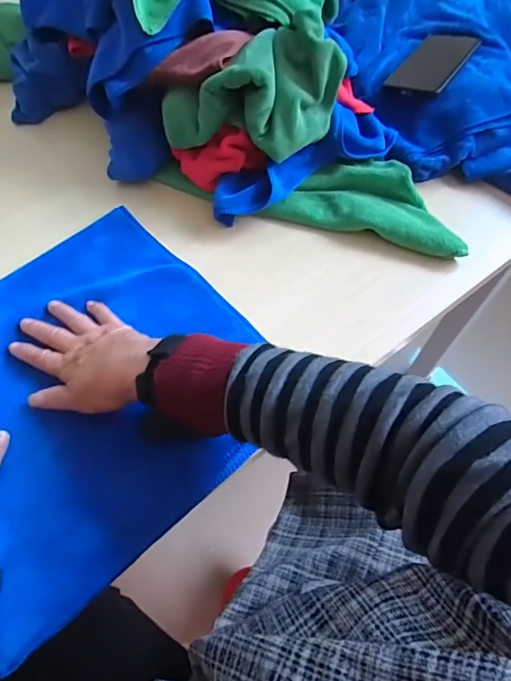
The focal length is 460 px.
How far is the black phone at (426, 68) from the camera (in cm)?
62.1
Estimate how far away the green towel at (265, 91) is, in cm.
49.5
